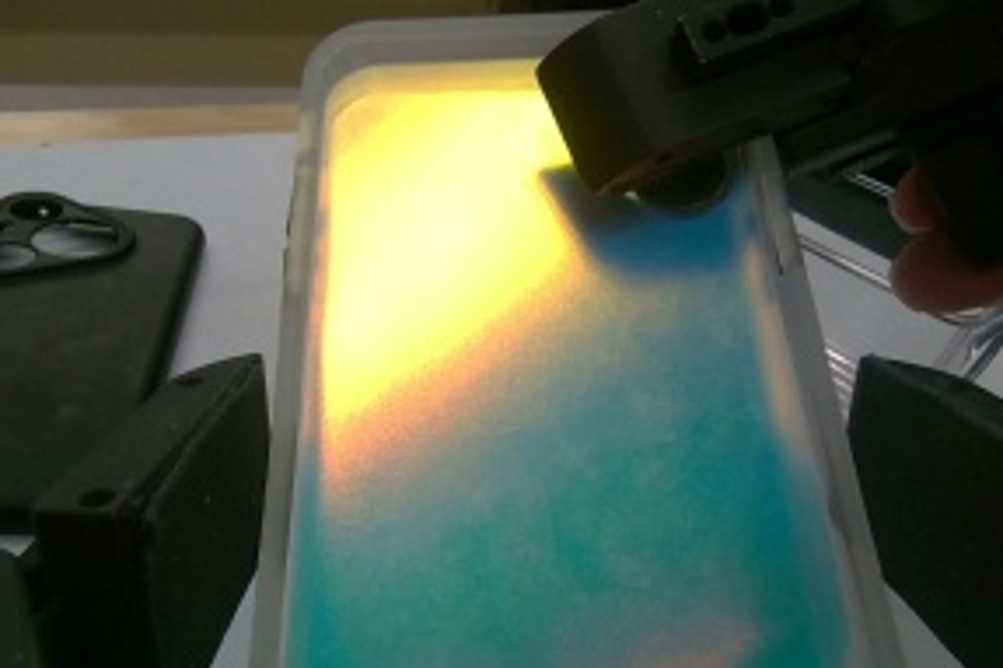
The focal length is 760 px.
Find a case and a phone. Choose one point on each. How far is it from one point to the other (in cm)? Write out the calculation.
Case: pixel (574, 624), depth ≈ 8.2 cm
Phone: pixel (22, 358), depth ≈ 22.3 cm
Offset in the image plane ≈ 14.9 cm
Depth offset = 22.3 − 8.2 = 14.1 cm
Straight-line distance = √(offset in the image plane² + depth offset²) = √(14.9² + 14.1²) = 20.5 cm
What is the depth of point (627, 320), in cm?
9.5
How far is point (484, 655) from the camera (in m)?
0.081
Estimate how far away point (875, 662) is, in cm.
7.9
